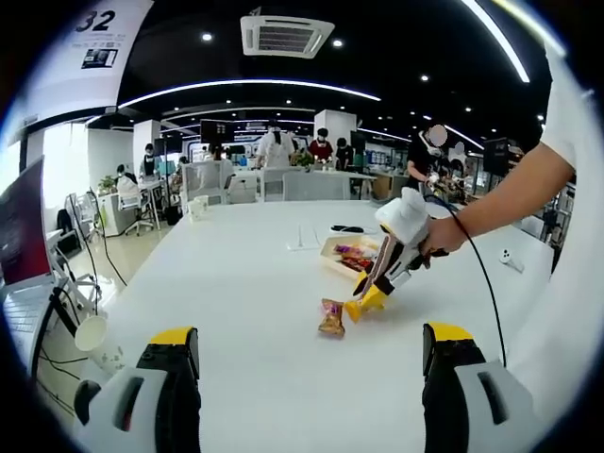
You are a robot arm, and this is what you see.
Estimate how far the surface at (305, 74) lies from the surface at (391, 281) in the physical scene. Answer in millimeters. 4338 mm
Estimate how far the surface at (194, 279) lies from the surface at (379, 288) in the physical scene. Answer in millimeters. 395 mm
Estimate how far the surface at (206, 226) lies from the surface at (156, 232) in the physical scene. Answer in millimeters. 2760 mm
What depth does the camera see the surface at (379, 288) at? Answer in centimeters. 29.6 cm
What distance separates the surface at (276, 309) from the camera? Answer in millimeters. 346 mm
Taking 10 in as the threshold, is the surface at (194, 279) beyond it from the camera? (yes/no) yes
